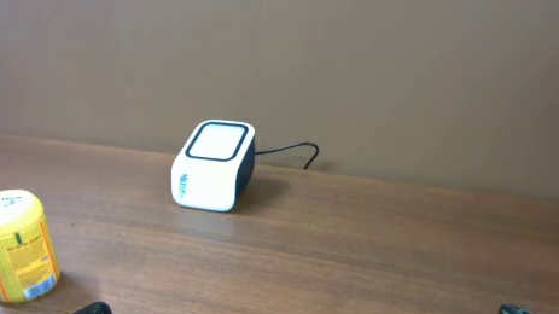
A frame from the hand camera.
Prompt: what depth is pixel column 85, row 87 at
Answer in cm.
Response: 73.0 centimetres

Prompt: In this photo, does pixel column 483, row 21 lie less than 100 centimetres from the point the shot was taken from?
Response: yes

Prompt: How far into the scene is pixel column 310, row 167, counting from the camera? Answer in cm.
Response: 66.7 centimetres

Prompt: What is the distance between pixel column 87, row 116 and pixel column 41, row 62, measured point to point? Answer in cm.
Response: 11.9 centimetres

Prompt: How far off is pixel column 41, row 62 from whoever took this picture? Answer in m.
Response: 0.735 metres

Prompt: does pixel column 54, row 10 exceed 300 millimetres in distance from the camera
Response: yes

